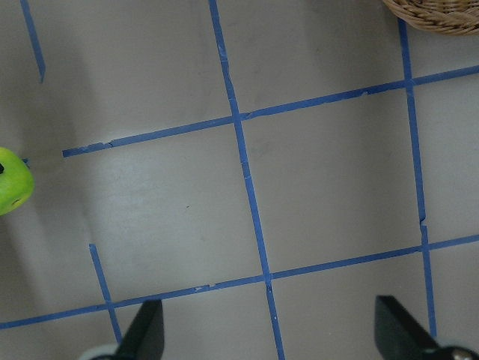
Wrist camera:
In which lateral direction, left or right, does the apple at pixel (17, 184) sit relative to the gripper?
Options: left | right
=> left
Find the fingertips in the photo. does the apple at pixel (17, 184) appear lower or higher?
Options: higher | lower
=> higher
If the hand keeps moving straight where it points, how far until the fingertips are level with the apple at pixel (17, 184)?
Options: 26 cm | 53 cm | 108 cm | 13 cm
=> 26 cm
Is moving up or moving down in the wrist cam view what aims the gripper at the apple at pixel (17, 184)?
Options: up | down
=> up
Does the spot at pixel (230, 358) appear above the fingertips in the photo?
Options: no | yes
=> no
